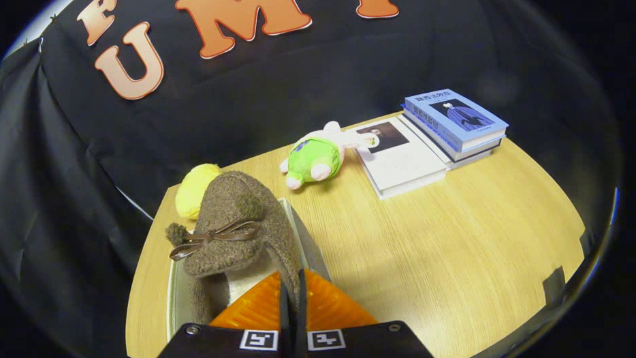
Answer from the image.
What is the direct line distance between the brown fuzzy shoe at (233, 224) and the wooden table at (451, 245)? about 0.369 m
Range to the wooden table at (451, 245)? about 0.335 m
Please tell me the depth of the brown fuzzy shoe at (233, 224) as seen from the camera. about 0.152 m
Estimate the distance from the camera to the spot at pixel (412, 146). about 0.512 m
